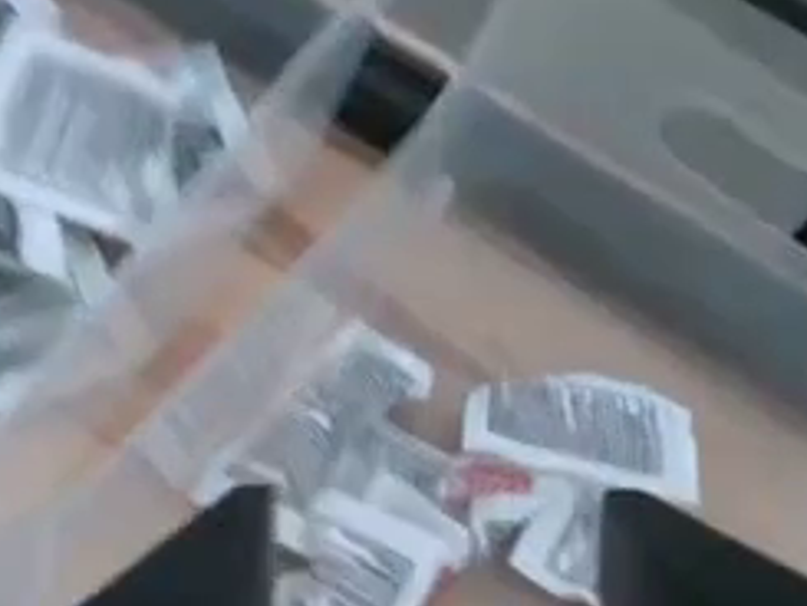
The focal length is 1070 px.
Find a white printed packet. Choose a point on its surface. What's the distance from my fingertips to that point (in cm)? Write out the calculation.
Where the fingertips would meet: pixel (438, 528), depth ≈ 10.9 cm
White printed packet: pixel (587, 426), depth ≈ 25.5 cm
Ahead = object depth − fingertip depth = 25.5 − 10.9 = 14.6 cm
Right of the fingertips ≈ 5.0 cm
Down from the fingertips ≈ 0.1 cm
Straight-line distance = √(ahead² + right² + down²) = √(14.6² + 5.0² + 0.1²) = 15.4 cm
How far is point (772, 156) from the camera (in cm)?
23.7
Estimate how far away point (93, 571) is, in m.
0.224
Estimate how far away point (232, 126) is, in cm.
27.7
